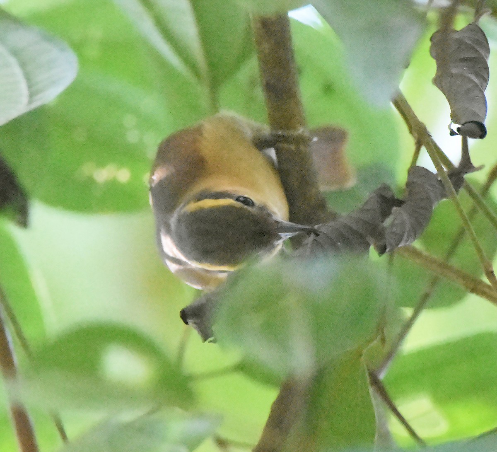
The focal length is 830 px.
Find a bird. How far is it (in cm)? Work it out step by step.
Location: (218, 200)
Edges: (211, 289), (223, 112)
Apparent size = √((223 - 211)² + (289 - 112)²) = 177 px
True size ≈ 3.8 cm
Distance = focal length · true size / apparent size = 830 · 3.8 / 177 = 17.8 cm
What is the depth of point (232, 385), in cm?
17.1
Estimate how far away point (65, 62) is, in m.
0.132
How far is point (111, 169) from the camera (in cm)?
17.8
